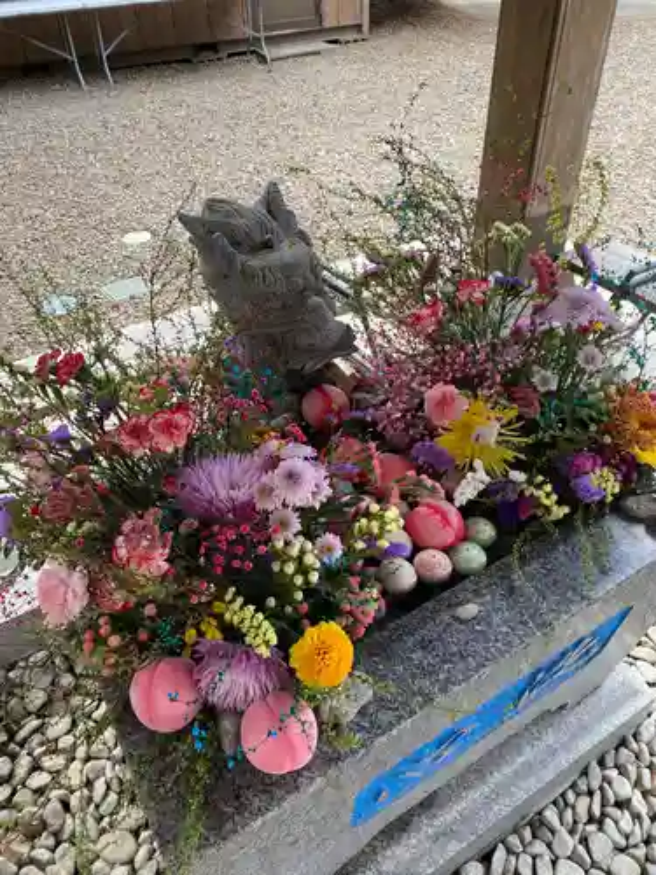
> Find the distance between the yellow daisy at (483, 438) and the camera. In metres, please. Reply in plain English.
Along the camera's viewing axis, the yellow daisy at (483, 438) is 1.48 meters out.
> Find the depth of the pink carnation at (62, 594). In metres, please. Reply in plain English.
The z-distance from the camera to the pink carnation at (62, 594) is 1.26 meters.
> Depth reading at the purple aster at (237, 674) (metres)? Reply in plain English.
The depth at the purple aster at (237, 674) is 1.28 meters.
